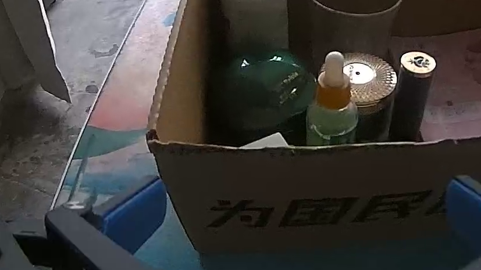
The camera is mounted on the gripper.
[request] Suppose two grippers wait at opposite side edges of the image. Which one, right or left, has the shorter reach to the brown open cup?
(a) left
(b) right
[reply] b
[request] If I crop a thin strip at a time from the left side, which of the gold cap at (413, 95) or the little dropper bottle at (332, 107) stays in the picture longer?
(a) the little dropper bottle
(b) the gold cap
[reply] b
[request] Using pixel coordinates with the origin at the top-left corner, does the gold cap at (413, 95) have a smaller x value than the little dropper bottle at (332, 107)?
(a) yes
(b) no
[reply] b
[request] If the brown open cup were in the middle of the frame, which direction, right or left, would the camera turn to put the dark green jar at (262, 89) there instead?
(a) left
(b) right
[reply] a
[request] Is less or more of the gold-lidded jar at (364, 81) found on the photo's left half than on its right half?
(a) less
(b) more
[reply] a
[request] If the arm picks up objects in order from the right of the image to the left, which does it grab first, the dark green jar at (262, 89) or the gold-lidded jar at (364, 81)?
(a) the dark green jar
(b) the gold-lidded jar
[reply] b
